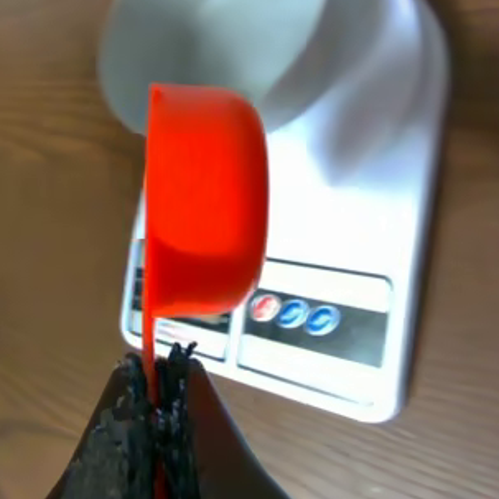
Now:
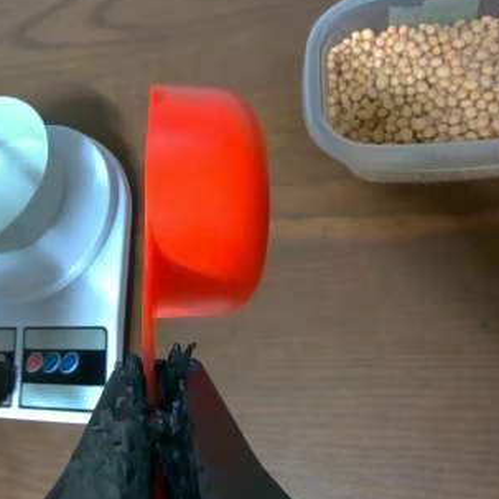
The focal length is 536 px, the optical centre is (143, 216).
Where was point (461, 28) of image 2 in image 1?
out of view
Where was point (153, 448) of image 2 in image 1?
on the gripper
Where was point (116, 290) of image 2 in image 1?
[413, 221]
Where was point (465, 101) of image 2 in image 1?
out of view
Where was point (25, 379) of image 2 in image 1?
[249, 330]
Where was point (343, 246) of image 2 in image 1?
out of view
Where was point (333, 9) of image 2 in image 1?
out of view
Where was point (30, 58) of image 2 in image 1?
out of view
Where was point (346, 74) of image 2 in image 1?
out of view
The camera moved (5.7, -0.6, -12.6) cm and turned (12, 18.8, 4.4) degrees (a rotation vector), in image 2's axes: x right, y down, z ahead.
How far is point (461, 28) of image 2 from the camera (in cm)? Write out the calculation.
Match in image 1: out of view, so can't triangulate
Depth by eye ≈ 31.5 cm
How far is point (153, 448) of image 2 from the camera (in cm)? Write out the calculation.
Match in image 1: it moves with the camera, so can't triangulate
Depth by eye ≈ 7.2 cm
